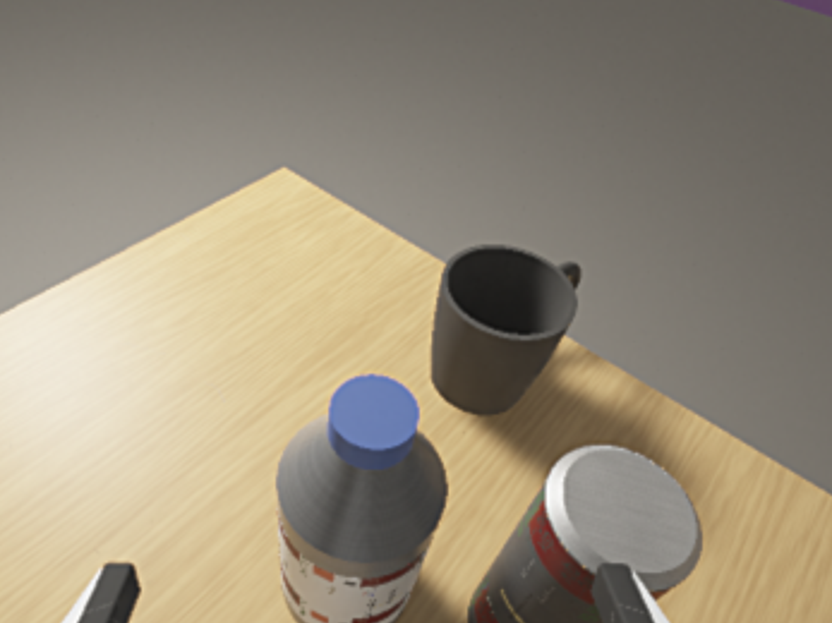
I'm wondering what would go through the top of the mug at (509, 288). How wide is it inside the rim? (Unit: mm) 72
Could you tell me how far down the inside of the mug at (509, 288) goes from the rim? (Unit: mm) 79
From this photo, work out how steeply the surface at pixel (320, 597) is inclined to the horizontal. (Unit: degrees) 90
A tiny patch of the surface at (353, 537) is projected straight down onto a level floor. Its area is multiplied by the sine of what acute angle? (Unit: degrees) 34
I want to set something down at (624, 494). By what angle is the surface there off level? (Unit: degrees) 0
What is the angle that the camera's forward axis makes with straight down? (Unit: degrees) 46
